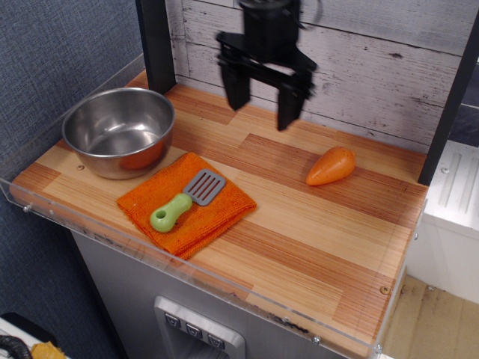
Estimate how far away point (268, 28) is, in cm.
35.8
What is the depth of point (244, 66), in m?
0.41
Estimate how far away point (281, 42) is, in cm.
37.7
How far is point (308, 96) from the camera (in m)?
0.38
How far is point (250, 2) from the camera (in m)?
0.35
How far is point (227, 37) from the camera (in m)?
0.41
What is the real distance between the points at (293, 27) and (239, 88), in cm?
7.8
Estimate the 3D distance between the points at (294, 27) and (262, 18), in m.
0.04
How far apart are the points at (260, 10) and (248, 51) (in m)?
0.05
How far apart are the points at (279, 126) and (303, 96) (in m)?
0.04
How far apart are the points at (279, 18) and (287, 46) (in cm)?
3.2
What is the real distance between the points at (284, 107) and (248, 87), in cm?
6.6
